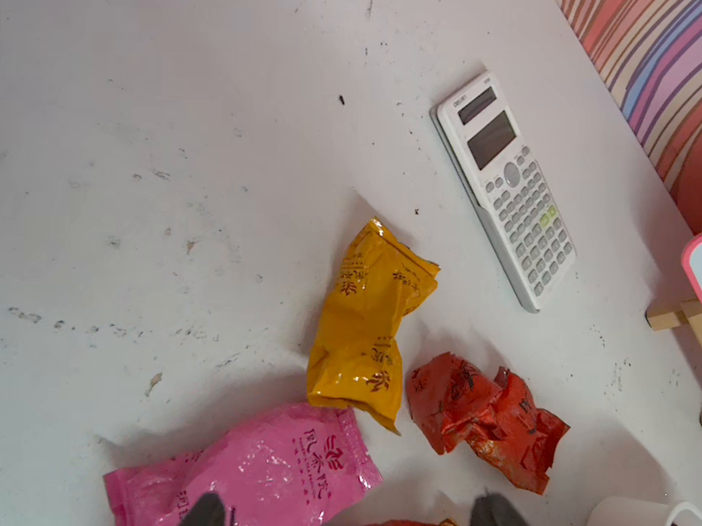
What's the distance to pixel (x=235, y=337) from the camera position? 25.1 centimetres
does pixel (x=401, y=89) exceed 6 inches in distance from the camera yep
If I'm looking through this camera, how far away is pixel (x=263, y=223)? 26.7 centimetres
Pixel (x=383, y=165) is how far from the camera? 32.2 centimetres
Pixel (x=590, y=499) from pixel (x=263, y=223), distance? 36.4 centimetres
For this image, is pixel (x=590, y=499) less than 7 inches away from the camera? nope
